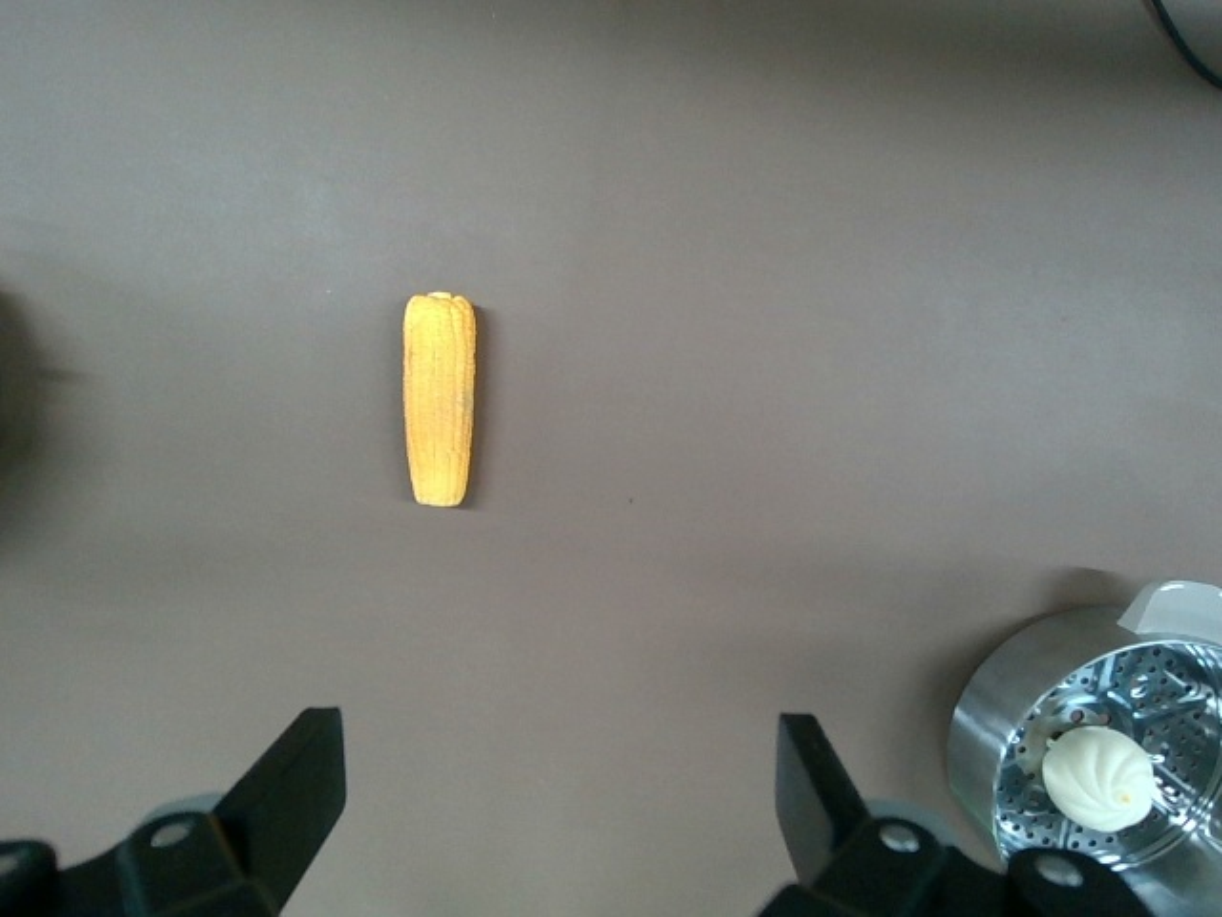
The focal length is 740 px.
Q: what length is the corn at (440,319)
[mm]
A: Maybe 153mm.
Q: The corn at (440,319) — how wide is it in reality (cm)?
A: Looks like 4.9cm.
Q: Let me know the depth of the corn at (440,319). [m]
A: 0.520m from the camera.
